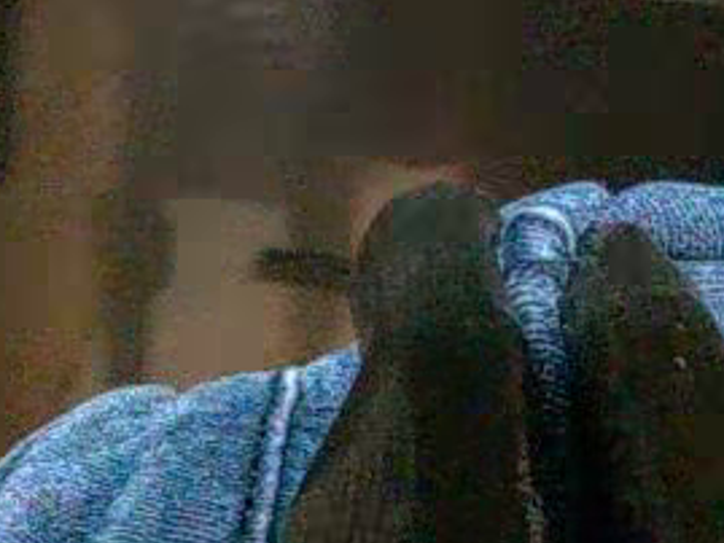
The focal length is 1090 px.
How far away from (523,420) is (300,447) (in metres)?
0.036

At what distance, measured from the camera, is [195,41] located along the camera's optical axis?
419 millimetres

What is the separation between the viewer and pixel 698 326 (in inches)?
3.01

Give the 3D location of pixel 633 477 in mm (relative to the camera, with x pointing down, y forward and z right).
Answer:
(12, 65, 16)

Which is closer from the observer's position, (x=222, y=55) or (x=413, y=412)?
(x=413, y=412)

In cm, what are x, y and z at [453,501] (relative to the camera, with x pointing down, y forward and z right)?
(1.3, 6.1, 0.5)

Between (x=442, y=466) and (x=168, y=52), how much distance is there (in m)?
0.380

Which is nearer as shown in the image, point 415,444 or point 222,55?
point 415,444

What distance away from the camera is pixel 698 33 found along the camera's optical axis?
1.315 feet

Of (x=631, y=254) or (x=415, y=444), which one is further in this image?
(x=631, y=254)

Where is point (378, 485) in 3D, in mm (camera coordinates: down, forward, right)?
(12, 65, 1)

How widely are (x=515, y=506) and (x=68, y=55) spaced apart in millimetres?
396

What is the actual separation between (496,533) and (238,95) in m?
0.384

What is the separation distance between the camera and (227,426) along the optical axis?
0.104m

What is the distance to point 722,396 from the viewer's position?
0.223 ft

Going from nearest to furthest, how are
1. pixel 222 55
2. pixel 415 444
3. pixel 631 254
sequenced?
pixel 415 444 < pixel 631 254 < pixel 222 55

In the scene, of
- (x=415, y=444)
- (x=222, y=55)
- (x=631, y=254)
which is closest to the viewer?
(x=415, y=444)

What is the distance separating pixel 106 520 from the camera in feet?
0.319

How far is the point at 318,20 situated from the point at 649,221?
32.2 cm

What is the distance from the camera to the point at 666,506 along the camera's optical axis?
6.2cm

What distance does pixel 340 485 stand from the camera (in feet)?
0.225

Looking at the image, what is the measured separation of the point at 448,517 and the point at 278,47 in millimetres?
374

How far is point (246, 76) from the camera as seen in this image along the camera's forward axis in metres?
0.426
